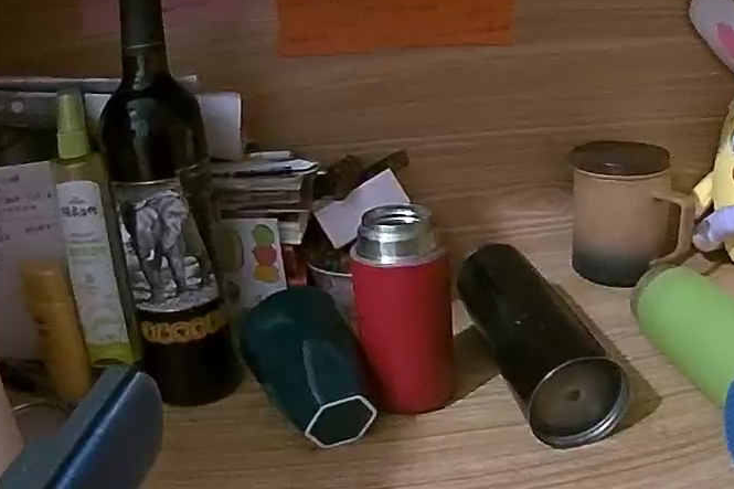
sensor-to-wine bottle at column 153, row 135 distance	0.383 metres
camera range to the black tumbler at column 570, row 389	0.372 metres
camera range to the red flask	0.392 metres
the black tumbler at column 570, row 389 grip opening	0.058 metres
